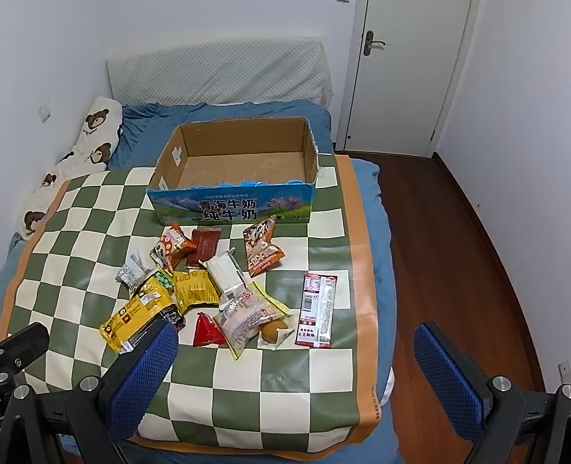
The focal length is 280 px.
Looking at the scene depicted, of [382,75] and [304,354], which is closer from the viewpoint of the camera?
[304,354]

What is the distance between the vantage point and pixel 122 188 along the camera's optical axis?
65.9cm

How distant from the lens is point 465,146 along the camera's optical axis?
1825mm

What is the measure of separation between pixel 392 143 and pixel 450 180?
601 millimetres

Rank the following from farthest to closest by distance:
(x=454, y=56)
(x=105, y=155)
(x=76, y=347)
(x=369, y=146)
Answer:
(x=369, y=146) → (x=454, y=56) → (x=105, y=155) → (x=76, y=347)

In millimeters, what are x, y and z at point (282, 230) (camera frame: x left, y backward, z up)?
(5, -589, 2)

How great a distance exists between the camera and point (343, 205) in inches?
24.42

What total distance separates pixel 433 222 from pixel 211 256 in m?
1.717

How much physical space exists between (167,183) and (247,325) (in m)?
0.392

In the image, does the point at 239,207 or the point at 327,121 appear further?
the point at 327,121

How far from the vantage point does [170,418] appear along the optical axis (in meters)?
0.386

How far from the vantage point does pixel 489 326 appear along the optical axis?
4.206 feet

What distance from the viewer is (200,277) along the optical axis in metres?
0.518

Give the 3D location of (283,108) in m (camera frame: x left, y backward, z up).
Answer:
(0.015, -1.701, 0.791)

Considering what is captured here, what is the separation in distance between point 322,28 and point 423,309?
6.079 ft

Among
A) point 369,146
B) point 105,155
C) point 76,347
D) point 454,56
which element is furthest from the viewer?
point 369,146

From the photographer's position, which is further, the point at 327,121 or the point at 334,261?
the point at 327,121

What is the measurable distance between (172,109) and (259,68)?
25.59 inches

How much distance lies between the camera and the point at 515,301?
51.83 inches

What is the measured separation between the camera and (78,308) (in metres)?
0.474

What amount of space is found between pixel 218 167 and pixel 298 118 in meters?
0.242

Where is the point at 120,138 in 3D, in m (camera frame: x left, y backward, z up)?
(1.030, -1.481, 0.588)

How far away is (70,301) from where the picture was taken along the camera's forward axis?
477 millimetres
